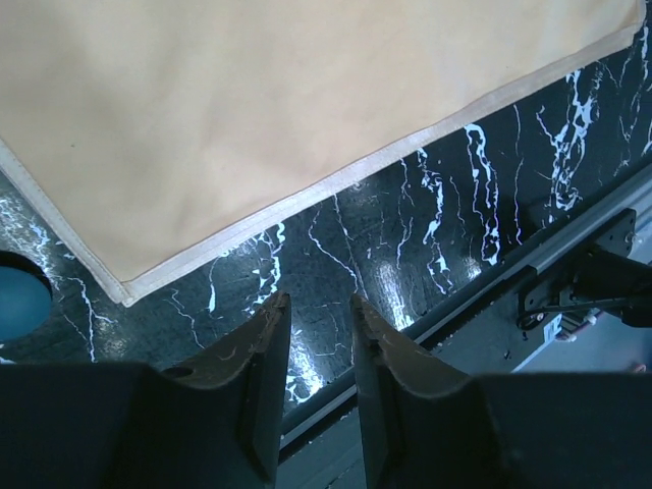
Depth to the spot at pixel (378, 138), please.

0.263 meters.

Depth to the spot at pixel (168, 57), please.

0.190 meters.

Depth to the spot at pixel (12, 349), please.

0.200 meters.

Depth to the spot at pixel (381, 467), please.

0.071 meters.

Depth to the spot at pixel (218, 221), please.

0.230 meters.

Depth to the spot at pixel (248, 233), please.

0.241 meters.

